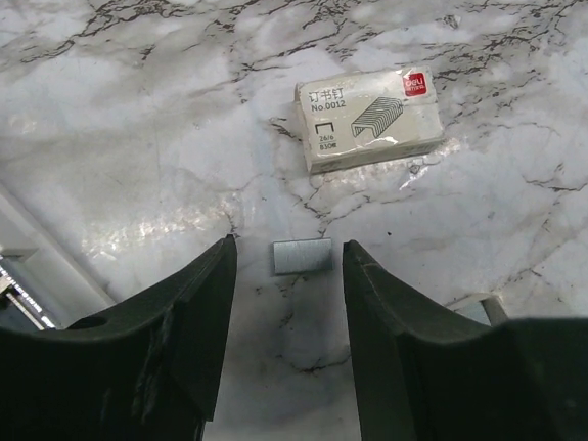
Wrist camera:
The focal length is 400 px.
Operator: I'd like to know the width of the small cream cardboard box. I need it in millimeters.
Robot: Maybe 35 mm.
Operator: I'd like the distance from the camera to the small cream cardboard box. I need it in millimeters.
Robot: Its depth is about 152 mm.
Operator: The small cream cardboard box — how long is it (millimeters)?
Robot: I'd say 54 mm.
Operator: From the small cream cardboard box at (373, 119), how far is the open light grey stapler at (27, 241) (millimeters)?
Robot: My estimate is 131 mm.
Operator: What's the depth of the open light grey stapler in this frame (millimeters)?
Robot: Close to 136 mm.
